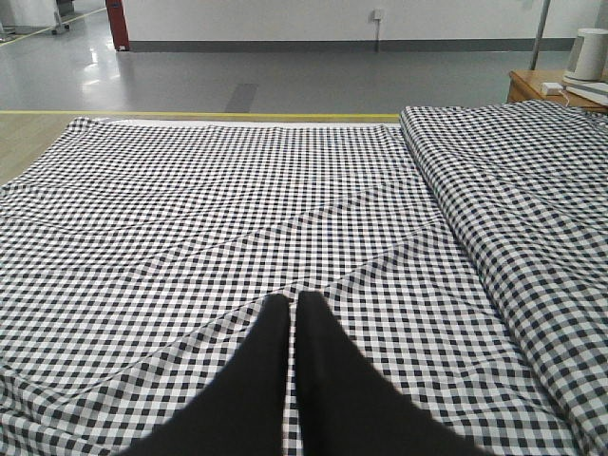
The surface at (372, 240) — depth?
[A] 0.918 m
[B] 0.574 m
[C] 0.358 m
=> A
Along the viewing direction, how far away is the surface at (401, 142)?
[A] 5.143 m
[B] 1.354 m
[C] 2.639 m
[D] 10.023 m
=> B
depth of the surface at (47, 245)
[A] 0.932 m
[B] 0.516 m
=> A
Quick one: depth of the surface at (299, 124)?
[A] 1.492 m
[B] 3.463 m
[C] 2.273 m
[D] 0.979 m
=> A
